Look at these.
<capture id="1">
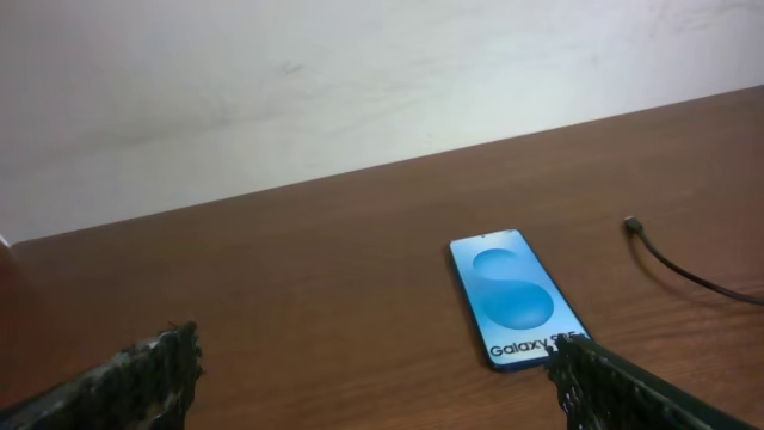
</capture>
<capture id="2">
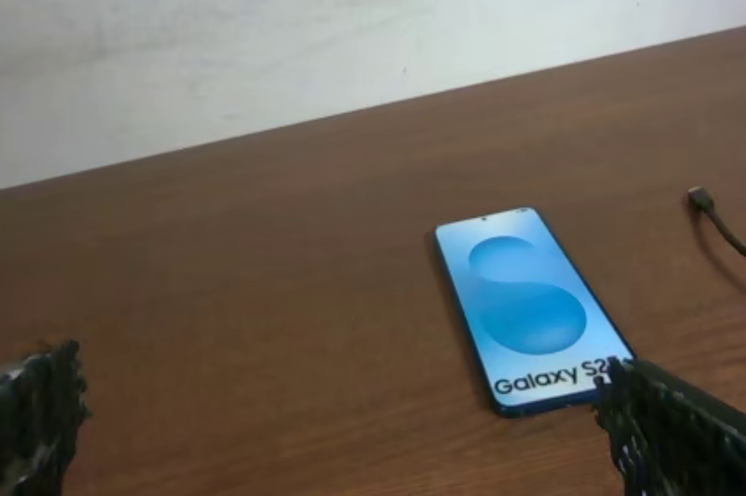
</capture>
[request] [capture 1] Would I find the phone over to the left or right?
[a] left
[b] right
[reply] [b]
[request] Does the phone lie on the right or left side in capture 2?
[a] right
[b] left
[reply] [a]
